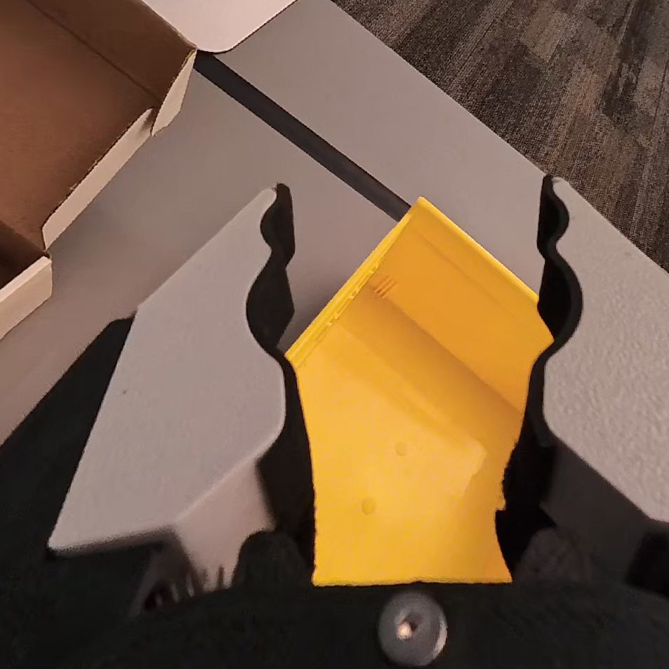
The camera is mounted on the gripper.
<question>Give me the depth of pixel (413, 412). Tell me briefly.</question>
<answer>The depth of pixel (413, 412) is 16.7 inches.</answer>
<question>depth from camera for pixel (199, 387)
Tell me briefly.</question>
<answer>The depth of pixel (199, 387) is 3.3 inches.</answer>
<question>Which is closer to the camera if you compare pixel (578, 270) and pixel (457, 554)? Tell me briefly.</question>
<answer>Depth-wise, of pixel (578, 270) and pixel (457, 554), the nearer is pixel (578, 270).</answer>
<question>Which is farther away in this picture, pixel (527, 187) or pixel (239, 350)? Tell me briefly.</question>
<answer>Looking at pixel (527, 187) and pixel (239, 350), the one further back is pixel (527, 187).</answer>
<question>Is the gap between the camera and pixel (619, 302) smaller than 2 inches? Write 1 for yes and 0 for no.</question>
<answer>0</answer>
